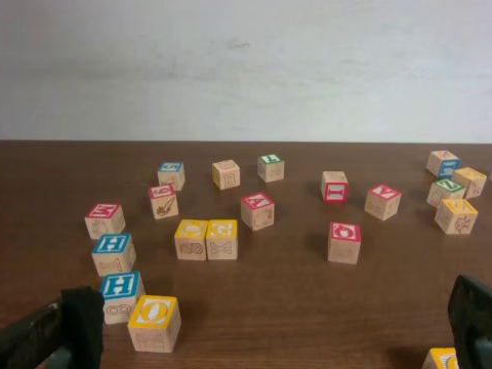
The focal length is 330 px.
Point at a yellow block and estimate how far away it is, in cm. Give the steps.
Pixel: (155, 306)
Endpoints: (134, 311), (171, 312)
Apparent size = √((171 - 134)² + (312 - 311)²) = 37 px
Actual size ≈ 2.9 cm
Depth = focal length × actual size / apparent size = 330 × 2.9 / 37 = 25.9 cm
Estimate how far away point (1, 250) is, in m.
0.361
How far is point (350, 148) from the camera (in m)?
0.613
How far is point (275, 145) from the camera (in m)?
0.620
